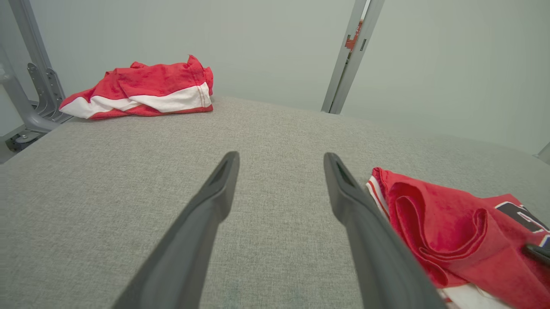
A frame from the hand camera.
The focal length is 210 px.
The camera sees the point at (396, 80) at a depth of 70.3 centimeters.
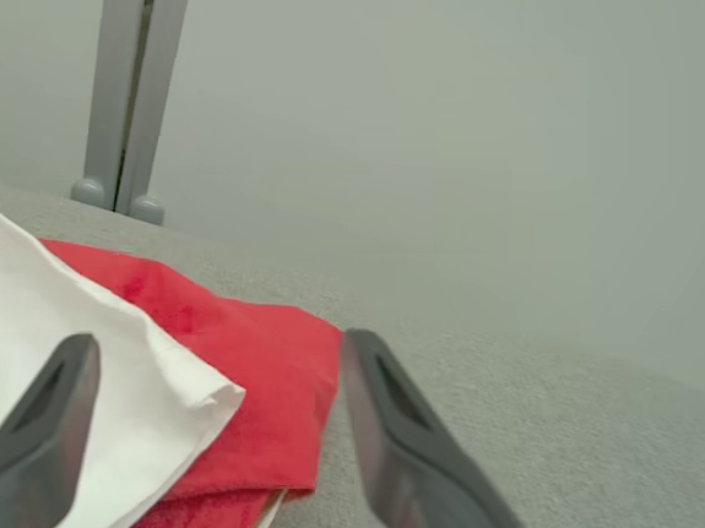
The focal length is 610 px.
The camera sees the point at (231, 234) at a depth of 67.8 centimeters.
